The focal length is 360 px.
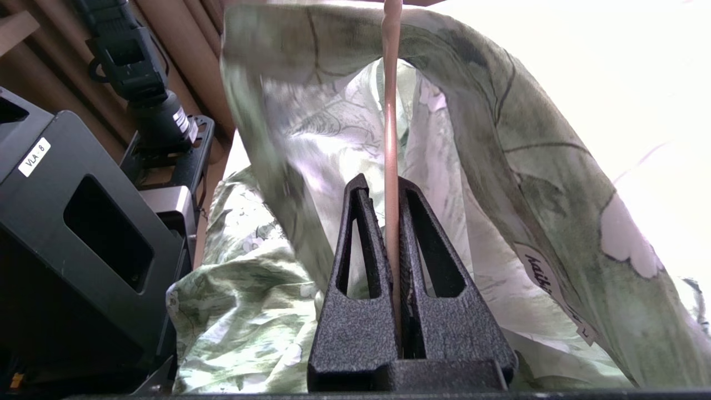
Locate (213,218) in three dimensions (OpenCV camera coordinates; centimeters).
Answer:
(-21.1, 2.5, 52.3)

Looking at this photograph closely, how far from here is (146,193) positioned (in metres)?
0.566

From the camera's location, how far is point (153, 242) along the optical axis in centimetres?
44.5

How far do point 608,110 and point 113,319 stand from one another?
24.70 inches

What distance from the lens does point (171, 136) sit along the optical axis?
64.7cm

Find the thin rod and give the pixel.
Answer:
(391, 110)

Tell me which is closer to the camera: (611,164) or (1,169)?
(1,169)

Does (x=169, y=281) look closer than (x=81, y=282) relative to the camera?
No

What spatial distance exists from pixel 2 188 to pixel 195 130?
45.3cm

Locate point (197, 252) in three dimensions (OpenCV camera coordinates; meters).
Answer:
(-0.250, 0.080, 0.557)

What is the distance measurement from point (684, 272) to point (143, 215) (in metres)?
0.559

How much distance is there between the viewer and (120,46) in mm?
539

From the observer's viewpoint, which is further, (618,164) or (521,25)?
(521,25)

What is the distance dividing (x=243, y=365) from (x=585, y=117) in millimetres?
497

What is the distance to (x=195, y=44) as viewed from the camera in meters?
1.305

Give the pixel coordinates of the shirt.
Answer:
(500, 167)

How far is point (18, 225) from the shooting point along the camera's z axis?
0.877 ft

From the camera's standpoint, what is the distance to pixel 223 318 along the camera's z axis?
14.39 inches

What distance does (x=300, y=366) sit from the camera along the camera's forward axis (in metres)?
0.317
